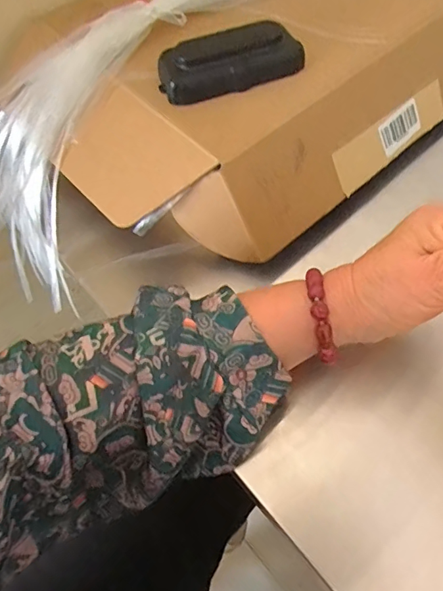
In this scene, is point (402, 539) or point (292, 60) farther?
point (402, 539)

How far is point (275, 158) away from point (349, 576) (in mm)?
584

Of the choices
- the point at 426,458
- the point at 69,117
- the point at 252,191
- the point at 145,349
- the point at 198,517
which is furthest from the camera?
the point at 426,458

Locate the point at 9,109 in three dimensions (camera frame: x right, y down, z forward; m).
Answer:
(-0.171, -0.151, 0.387)

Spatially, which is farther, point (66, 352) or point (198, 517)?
point (198, 517)

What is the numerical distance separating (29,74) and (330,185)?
255mm

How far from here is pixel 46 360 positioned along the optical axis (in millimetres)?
286

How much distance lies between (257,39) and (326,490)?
1.938 feet

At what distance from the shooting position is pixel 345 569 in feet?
2.163

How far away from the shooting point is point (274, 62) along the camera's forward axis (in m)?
0.350

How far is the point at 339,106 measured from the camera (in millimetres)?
356

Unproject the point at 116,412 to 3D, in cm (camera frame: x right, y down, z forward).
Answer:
(-6.0, 6.7, 28.2)

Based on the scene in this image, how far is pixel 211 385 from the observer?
27.6 centimetres

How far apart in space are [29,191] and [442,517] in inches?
23.38

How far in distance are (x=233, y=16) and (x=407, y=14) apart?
14.7 centimetres

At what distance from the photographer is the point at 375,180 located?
402 millimetres

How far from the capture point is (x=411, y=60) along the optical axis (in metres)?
0.378

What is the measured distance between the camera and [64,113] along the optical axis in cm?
36.8

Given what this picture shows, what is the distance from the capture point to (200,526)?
505 mm

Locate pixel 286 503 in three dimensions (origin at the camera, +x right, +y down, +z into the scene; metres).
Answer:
(0.096, 0.302, 0.712)

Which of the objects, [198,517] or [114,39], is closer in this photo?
[114,39]

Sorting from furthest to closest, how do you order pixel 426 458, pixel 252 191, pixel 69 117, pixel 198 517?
pixel 426 458 > pixel 198 517 > pixel 69 117 > pixel 252 191

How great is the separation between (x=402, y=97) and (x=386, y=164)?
0.184 ft
